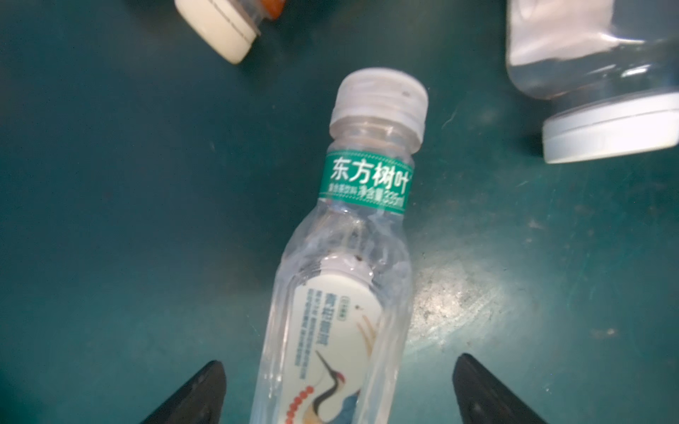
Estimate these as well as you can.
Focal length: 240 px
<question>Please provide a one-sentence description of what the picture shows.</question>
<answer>A clear plastic bottle with a white cap lies on a dark green surface between two dark gripper fingers, with a clear container and another white-capped object partly visible at the top.</answer>
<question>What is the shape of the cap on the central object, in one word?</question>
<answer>Round</answer>
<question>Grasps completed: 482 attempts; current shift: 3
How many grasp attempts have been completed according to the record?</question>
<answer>482 attempts</answer>
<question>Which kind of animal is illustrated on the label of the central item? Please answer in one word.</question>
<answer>Bird</answer>
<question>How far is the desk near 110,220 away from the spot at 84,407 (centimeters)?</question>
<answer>13.2 centimeters.</answer>
